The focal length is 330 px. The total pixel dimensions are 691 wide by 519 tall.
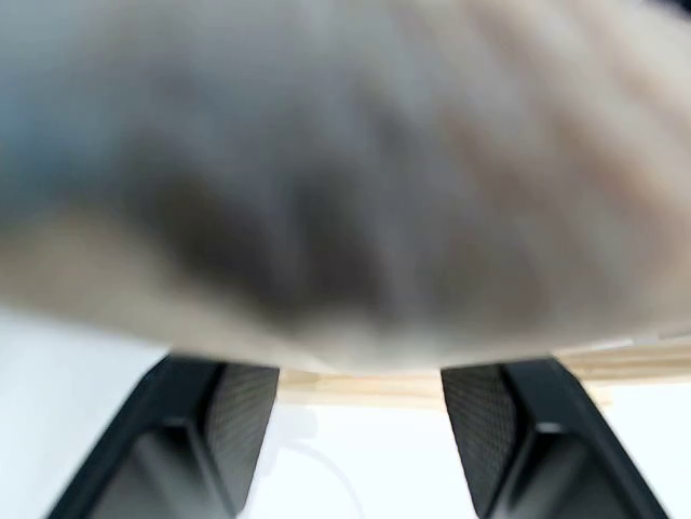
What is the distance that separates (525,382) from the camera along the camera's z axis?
61 mm

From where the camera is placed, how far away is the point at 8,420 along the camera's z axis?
0.196m

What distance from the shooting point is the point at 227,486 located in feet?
0.218

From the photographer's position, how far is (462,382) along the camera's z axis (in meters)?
0.076

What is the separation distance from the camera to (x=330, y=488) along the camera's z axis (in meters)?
0.201

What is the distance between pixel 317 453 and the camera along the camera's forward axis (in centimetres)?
20.9

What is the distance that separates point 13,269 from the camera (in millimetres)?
92

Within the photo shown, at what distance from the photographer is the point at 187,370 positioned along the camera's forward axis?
62 mm
